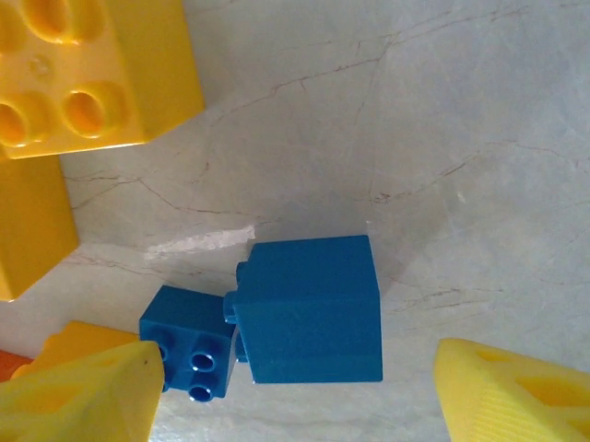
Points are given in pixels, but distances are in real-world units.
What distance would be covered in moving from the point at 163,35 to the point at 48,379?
7.6 centimetres

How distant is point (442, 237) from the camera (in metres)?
0.115

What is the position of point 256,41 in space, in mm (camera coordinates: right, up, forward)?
(-9, 47, 94)

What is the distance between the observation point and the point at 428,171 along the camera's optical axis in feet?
0.346

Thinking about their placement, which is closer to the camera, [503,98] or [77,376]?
[77,376]

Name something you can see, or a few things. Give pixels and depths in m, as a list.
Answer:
- blue brick (309,308): 0.094 m

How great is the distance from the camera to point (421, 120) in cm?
9.9

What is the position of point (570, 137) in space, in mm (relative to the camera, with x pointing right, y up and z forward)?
(76, 23, 98)

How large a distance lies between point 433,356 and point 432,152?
0.081 meters

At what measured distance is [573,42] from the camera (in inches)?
3.46

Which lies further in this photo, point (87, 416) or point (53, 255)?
point (53, 255)

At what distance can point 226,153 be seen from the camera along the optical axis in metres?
0.109

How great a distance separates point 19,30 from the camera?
0.062 meters

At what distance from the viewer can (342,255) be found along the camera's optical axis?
0.109 metres

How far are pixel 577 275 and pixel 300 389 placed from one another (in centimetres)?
11.0

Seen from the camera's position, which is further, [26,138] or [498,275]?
[498,275]

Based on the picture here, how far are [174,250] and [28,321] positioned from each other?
8.0 cm

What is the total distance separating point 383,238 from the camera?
4.61 inches
